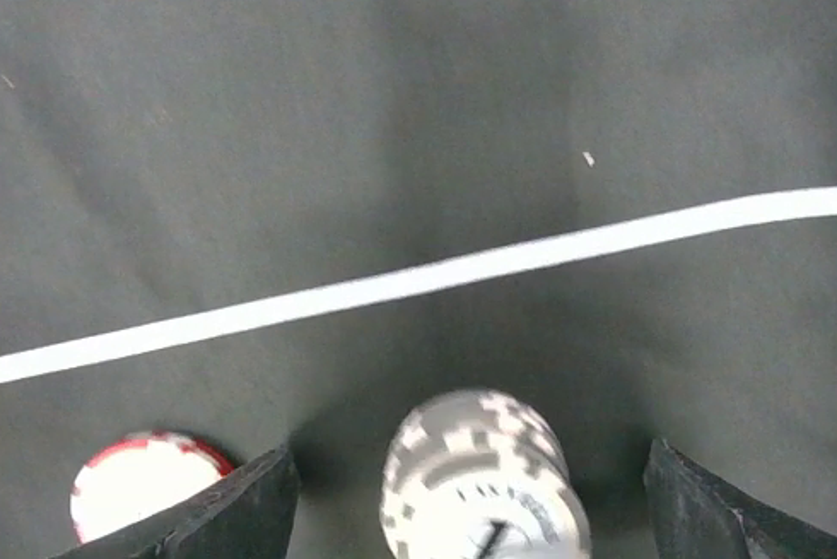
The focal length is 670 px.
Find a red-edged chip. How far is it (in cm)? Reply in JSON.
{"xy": [149, 472], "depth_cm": 14.8}
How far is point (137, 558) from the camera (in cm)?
8.7
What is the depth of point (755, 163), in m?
0.13
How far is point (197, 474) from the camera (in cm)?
14.8
